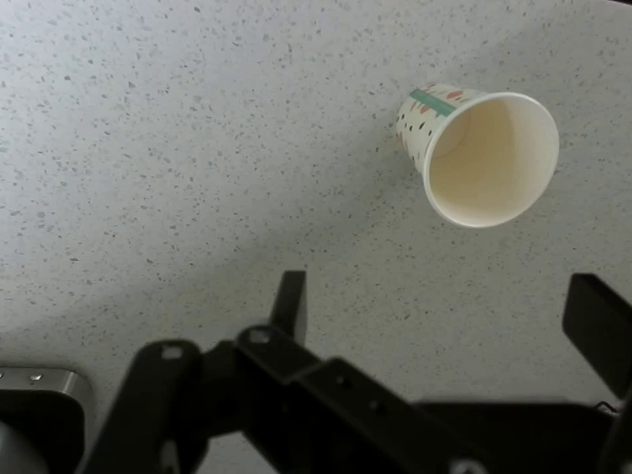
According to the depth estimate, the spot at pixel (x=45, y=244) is forty centimetres from the camera.
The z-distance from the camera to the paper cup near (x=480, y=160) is thirty-seven centimetres.
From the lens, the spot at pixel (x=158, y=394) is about ten centimetres away.
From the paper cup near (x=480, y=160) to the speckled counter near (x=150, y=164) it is twenty-five centimetres.
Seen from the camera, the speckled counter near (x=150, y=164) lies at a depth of thirty-eight centimetres.
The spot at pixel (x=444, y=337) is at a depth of fifty centimetres.
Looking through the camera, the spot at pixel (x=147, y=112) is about thirty-six centimetres away.
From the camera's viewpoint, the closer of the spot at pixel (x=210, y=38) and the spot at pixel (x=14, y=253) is the spot at pixel (x=210, y=38).
